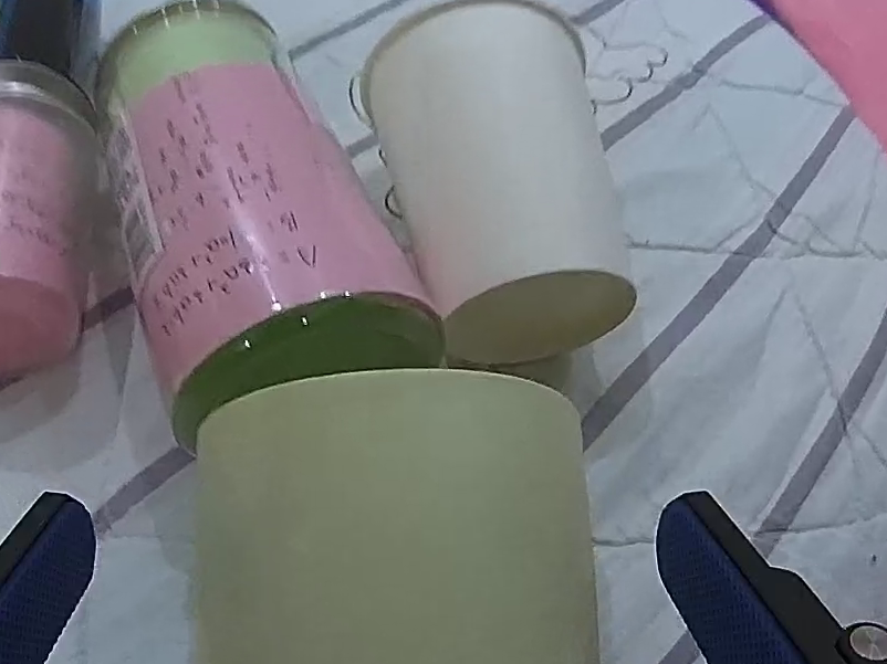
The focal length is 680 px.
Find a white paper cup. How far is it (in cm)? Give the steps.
Position in the image: (475, 96)
Edge pixels: (398, 203), (604, 154)
Size in pixels = √((604 - 398)² + (203 - 154)²) = 212 px
Actual size ≈ 5.6 cm
Depth = focal length × actual size / size in pixels = 680 × 5.6 / 212 = 18.0 cm
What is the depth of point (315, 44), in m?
0.28
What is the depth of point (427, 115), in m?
0.17
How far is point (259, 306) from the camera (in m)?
0.13
